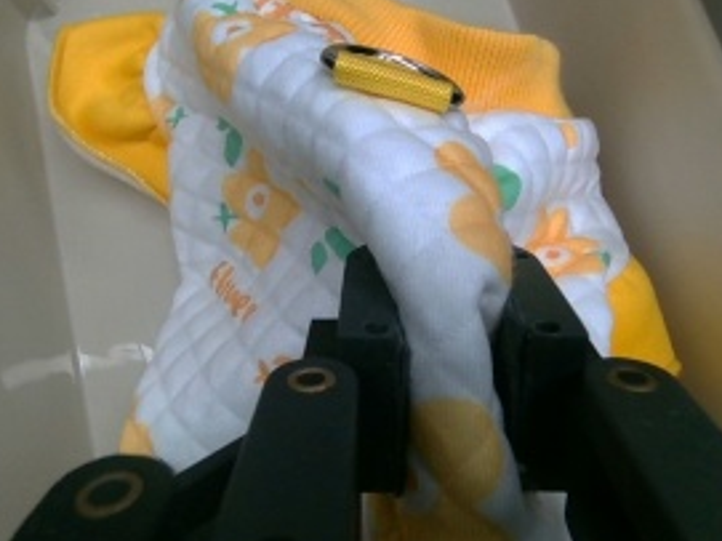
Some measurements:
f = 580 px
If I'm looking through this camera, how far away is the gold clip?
3.5 inches
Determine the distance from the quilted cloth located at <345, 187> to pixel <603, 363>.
1.7 inches
